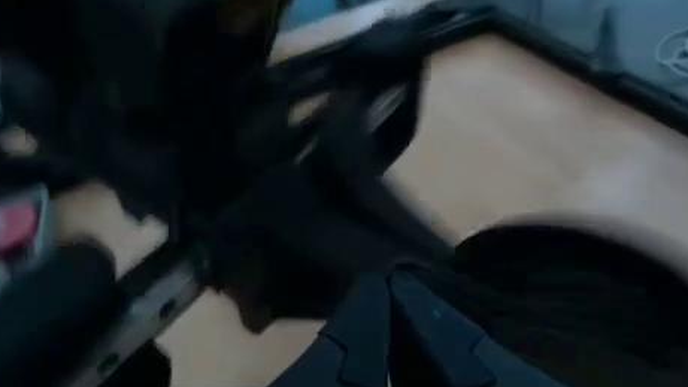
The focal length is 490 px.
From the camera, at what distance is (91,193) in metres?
0.466

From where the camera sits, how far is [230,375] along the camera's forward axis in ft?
0.974

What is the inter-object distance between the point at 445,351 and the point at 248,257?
0.255 ft

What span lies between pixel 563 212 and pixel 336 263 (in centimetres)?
26.7

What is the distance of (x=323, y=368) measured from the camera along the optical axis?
6.3 cm

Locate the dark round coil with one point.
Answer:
[590,304]

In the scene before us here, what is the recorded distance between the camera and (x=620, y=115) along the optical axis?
0.423 meters

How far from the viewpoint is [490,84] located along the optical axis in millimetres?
494

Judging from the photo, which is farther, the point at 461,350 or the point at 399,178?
the point at 399,178

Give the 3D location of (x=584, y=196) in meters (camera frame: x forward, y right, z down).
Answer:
(0.360, 0.177, 0.002)

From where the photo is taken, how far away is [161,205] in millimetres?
157

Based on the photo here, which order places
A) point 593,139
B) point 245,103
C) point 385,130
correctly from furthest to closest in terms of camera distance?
1. point 593,139
2. point 385,130
3. point 245,103

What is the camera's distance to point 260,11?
0.140 m

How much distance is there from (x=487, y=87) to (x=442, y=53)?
9.2 centimetres

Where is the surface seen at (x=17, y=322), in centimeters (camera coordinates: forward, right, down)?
(10.6, -7.3, 2.8)

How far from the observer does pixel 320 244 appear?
0.139m

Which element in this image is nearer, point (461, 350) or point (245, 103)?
point (461, 350)

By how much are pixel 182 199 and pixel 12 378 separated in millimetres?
64
